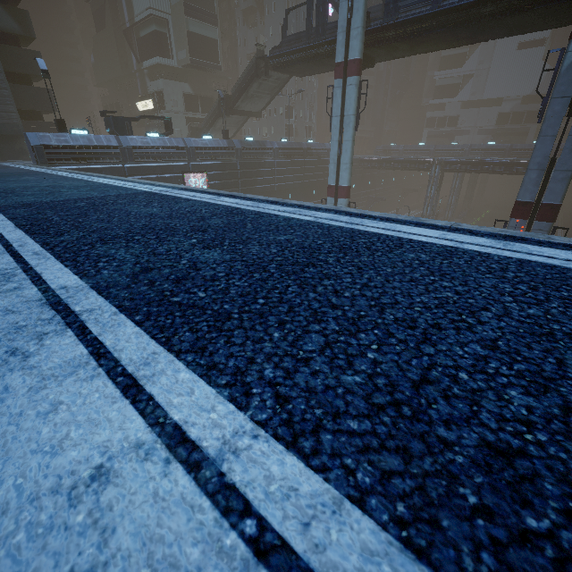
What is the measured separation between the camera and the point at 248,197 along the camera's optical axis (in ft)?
19.3

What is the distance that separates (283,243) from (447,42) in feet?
90.7

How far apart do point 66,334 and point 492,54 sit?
3692 inches

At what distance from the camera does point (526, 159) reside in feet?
118

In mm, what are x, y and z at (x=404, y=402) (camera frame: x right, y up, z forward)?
(456, -449, 1102)

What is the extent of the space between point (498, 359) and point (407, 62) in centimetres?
9519

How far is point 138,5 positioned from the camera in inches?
1534

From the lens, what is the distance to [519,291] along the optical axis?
1.97m

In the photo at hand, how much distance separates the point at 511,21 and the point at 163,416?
27.4 meters

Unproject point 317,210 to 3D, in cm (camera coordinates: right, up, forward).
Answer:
(53, 126, 479)

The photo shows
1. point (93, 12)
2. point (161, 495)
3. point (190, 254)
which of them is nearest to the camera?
point (161, 495)

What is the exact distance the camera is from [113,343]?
1437 millimetres

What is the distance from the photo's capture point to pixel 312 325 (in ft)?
5.20

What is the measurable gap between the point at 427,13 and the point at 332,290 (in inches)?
1010

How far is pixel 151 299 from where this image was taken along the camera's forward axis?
6.10 ft

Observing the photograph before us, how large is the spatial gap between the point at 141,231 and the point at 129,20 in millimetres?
57498

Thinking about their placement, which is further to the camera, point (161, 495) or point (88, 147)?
point (88, 147)

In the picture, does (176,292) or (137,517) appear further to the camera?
(176,292)

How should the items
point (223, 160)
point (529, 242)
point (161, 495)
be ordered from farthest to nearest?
point (223, 160)
point (529, 242)
point (161, 495)

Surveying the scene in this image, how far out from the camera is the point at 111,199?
5.64 metres

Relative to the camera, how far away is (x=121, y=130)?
24.9 metres

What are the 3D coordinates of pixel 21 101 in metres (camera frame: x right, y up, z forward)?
(-25.60, 17.89, 27.72)

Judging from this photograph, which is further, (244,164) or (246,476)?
(244,164)
